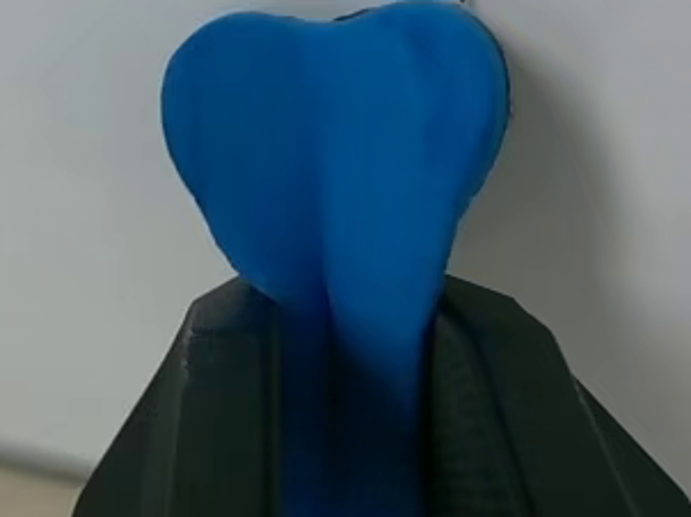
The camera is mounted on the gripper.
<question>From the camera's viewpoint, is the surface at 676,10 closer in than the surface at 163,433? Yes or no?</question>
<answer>no</answer>
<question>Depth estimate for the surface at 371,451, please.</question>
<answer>9.0 cm</answer>
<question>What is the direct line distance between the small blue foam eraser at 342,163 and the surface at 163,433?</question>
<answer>3.1 cm</answer>
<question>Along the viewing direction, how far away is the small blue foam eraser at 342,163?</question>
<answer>8.6 cm</answer>
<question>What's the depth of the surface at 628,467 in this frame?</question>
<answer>7.1 cm</answer>
